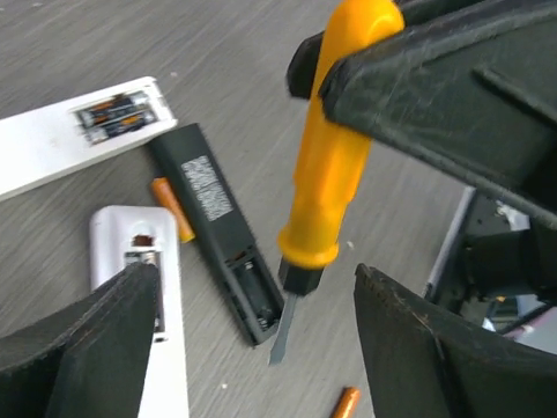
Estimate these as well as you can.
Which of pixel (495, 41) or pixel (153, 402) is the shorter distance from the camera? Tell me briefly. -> Pixel (495, 41), I think.
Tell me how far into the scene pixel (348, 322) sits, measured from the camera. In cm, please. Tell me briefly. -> 36.1 cm or so.
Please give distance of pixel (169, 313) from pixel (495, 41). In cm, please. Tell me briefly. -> Around 21.0 cm.
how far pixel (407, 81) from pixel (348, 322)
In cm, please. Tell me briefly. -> Roughly 28.6 cm in a straight line.
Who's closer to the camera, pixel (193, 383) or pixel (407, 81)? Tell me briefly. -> It's pixel (407, 81).
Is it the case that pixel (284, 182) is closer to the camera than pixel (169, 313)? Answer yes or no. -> No
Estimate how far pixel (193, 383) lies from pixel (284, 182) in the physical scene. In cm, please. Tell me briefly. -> My estimate is 16.1 cm.
